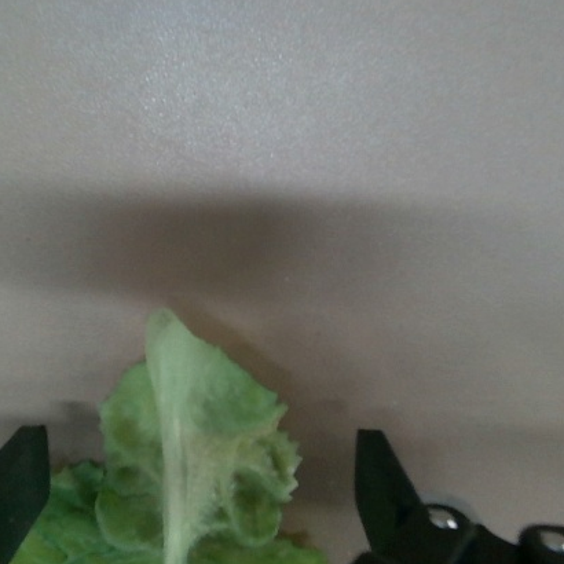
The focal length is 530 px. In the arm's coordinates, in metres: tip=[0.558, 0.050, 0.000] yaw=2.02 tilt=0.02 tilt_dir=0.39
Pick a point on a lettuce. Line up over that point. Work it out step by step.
Lettuce: at (189, 494)
Going straight down, the gripper lands at: (207, 443)
Offset right in the picture ≈ -0.004 m
Offset up in the picture ≈ -0.007 m
Picture right, in the arm's axes = (cos(yaw), sin(yaw)) = (cos(2.02), sin(2.02)) = (-0.434, 0.901)
Picture up, in the arm's axes = (-sin(yaw), cos(yaw)) = (-0.901, -0.434)
Move = offset right * picture right + offset up * picture up = -0.004 * (-0.434, 0.901) + (-0.007) * (-0.901, -0.434) = (0.008, -0.001) m
Target = tip + move = (0.558, 0.050) + (0.008, -0.001) = (0.566, 0.049) m
Length of the move = sqrt(0.008^2 + (-0.001)^2) = 0.008 m
Lined up before the move (within 0.02 m)? 0.008 < 0.02, so yes
